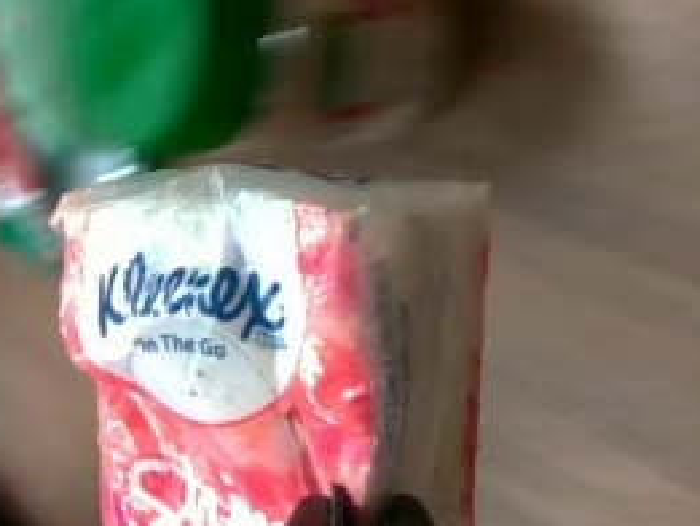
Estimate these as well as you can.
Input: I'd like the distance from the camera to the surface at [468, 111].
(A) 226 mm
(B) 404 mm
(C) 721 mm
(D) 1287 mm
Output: A
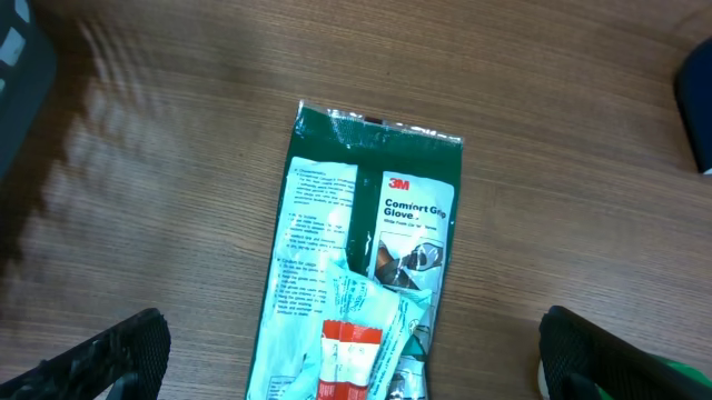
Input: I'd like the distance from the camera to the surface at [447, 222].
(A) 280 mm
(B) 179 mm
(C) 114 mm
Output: A
